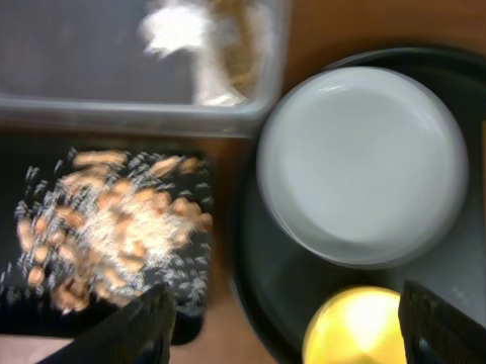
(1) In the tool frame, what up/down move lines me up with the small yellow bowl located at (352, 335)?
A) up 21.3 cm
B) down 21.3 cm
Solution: B
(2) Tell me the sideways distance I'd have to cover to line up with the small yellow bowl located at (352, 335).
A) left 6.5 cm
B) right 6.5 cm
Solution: B
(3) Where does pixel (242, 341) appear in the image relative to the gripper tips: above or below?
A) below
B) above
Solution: A
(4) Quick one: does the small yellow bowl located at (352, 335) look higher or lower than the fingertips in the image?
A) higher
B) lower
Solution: B
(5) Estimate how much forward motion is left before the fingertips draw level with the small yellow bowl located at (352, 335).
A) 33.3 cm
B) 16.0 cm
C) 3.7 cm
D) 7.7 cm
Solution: B
